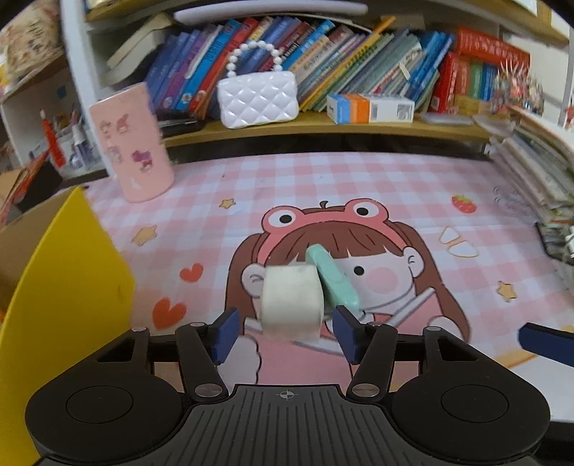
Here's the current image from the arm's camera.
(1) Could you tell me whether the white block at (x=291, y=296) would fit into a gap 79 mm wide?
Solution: Yes.
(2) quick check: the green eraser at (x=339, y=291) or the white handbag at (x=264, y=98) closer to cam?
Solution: It looks like the green eraser is nearer.
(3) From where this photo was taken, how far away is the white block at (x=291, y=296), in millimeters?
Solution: Roughly 180 mm from the viewpoint.
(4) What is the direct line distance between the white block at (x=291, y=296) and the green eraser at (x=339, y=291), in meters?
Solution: The distance is about 0.037 m.
